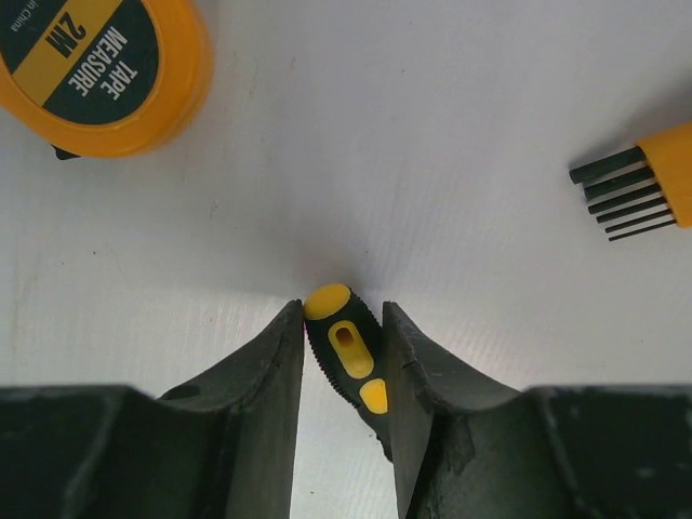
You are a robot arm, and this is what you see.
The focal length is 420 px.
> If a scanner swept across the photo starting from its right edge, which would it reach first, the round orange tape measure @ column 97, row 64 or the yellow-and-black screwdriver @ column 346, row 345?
the yellow-and-black screwdriver
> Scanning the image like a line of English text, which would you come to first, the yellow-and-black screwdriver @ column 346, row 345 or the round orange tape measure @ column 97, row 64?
the round orange tape measure
